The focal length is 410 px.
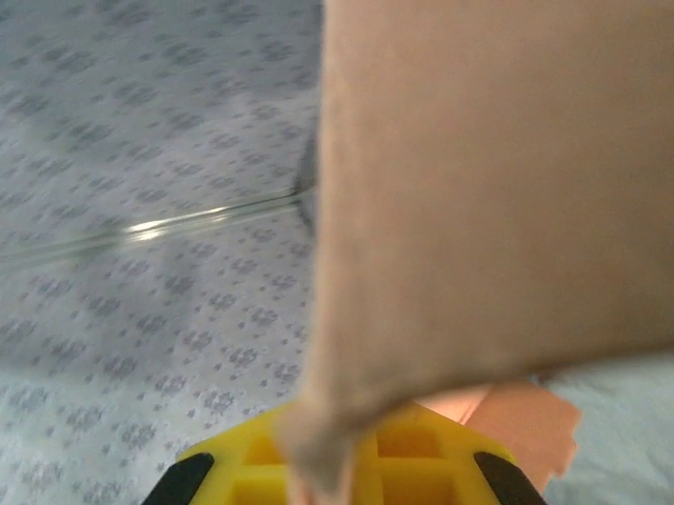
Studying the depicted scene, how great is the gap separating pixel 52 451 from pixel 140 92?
0.540m

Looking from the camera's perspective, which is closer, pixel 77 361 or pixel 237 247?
pixel 77 361

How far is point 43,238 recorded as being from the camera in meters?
0.711

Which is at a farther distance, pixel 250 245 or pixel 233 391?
pixel 250 245

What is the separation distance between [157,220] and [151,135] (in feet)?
0.753

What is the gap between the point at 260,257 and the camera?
0.859 metres

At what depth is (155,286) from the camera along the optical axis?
30.13 inches

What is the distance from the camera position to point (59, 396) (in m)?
0.640

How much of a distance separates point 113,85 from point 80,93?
3.9 cm

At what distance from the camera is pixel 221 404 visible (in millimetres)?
702

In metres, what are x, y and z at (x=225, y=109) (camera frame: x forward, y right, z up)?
(0.641, -0.176, 0.224)

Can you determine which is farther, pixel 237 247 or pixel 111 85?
pixel 237 247

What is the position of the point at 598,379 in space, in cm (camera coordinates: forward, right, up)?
(39.4, 25.2, -12.2)

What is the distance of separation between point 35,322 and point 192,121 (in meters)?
0.427

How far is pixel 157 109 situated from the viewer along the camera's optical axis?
585 millimetres

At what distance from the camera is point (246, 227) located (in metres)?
0.882

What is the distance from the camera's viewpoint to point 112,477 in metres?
0.610
